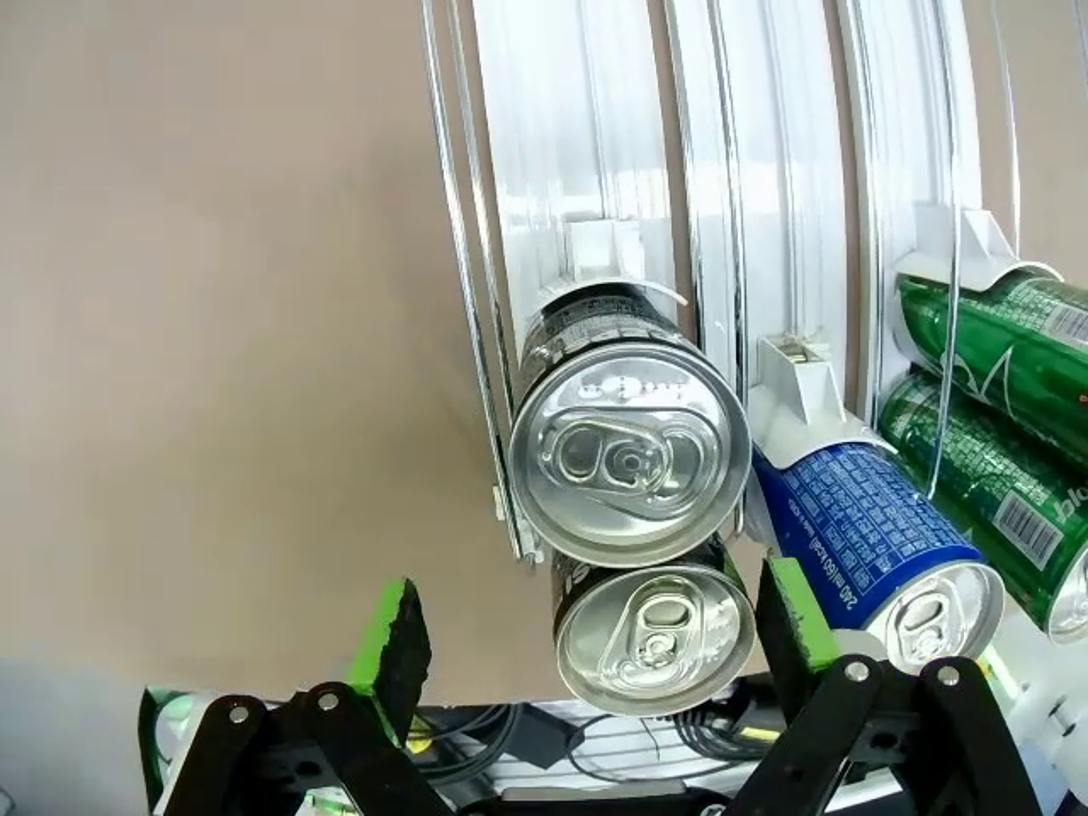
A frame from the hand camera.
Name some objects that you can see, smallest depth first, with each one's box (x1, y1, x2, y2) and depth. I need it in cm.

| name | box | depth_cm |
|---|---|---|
| blue soda can | [755, 444, 1005, 673] | 13.7 |
| green soda can | [896, 270, 1088, 469] | 14.9 |
| green soda can | [879, 372, 1088, 644] | 15.2 |

